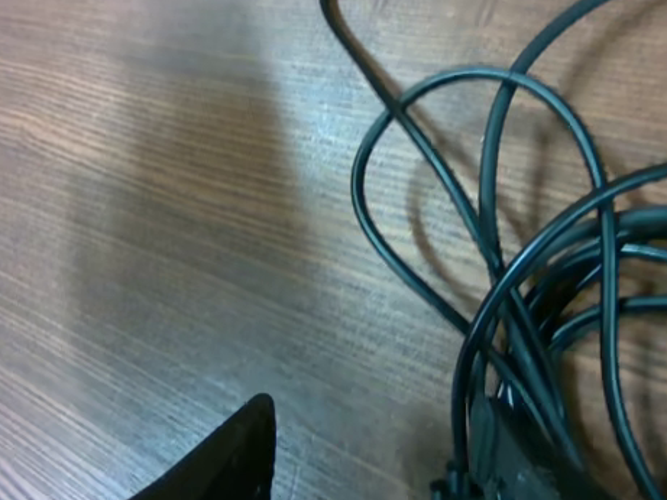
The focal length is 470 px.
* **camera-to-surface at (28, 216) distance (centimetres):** 22
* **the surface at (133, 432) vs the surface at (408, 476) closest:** surface at (408, 476)
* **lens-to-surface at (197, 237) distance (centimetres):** 17
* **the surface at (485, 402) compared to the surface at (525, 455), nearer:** surface at (525, 455)
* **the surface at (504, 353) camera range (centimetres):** 11
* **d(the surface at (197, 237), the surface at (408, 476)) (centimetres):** 10
